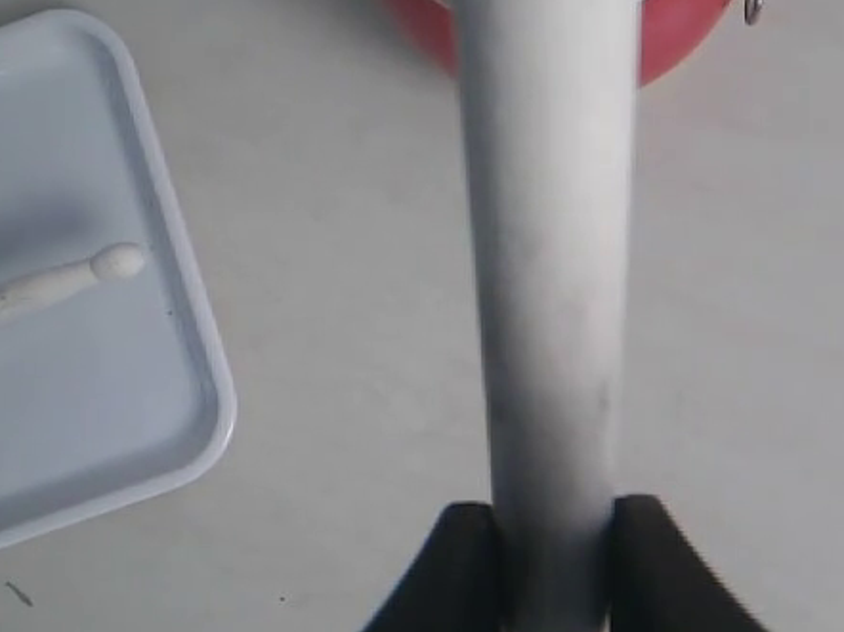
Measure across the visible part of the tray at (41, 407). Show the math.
Physical span ≈ 19.9 cm
Edge pixels: (82, 14), (82, 520)
Span in pixels = 520 - 14 = 506 px
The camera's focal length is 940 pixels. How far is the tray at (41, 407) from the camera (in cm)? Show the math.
Distance = focal length · physical span / span in pixels = 940 · 19.9 / 506 = 37.0 cm
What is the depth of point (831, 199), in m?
0.355
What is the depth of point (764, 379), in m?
0.353
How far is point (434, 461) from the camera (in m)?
0.362
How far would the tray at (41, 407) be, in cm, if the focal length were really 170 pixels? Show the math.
Distance = focal length · physical span / span in pixels = 170 · 19.9 / 506 = 6.7 cm
